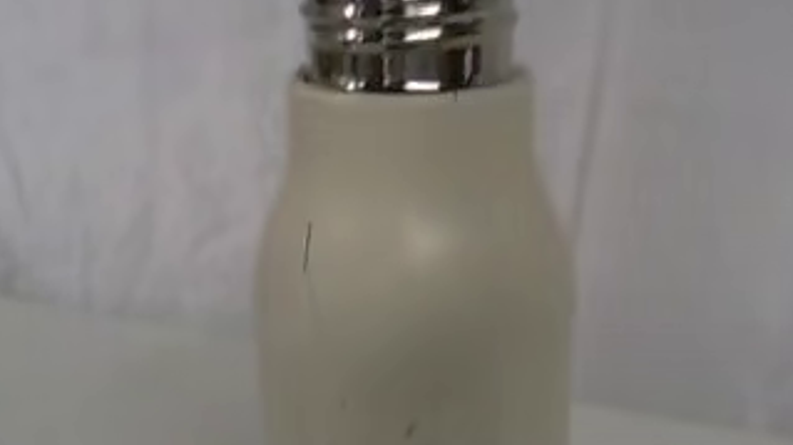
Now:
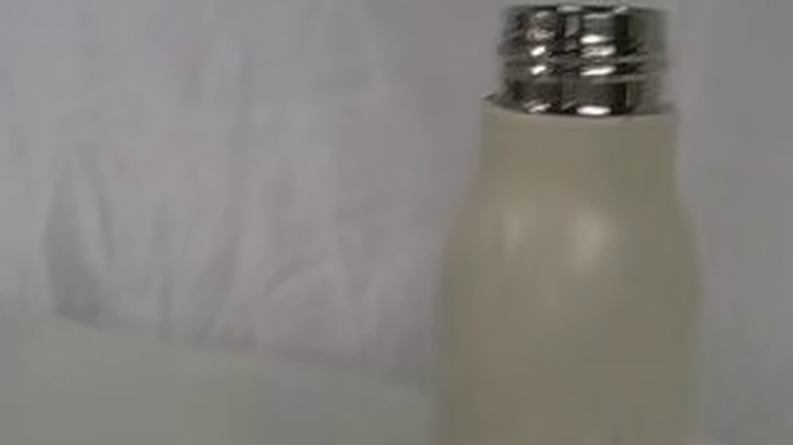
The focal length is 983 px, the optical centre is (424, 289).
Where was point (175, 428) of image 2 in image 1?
[76, 413]
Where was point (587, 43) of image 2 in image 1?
[408, 0]
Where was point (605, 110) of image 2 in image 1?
[435, 84]
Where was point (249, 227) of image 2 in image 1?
[165, 186]
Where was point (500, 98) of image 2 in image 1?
[309, 72]
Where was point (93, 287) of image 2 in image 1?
[8, 252]
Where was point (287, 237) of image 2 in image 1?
[205, 196]
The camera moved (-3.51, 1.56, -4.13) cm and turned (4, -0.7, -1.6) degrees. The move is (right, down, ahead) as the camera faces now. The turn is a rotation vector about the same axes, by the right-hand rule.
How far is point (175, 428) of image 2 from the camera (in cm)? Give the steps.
Same point in image 1: (76, 413)
Lens distortion: small
With the camera's turn undone = (76, 413) rotated by (-4, 0.7, 1.6) degrees = (81, 473)
Disparity in x = 81 - 175 = -94 px
Pixels from centre = 81 - 424 = -343 px
Depth = (focal length * move right - pixels from centre * move ahead) / disparity = (983 * (-3.51) - (-343) * (-4.13)) / (-94) = (-3450.33 - 1416.59) / (-94) = -4866.92 / (-94) = 51.8 cm
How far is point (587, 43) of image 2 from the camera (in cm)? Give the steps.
Same point in image 1: (408, 0)
Lens distortion: small
With the camera's turn undone = (408, 0) rotated by (-4, 0.7, 1.6) degrees = (427, 73)
Disparity in x = 427 - 587 = -160 px
Pixels from centre = 427 - 424 = 3 px
Depth = (focal length * move right - pixels from centre * move ahead) / disparity = (983 * (-3.51) - 3 * (-4.13)) / (-160) = (-3450.33 - (-12.39)) / (-160) = -3437.94 / (-160) = 21.5 cm
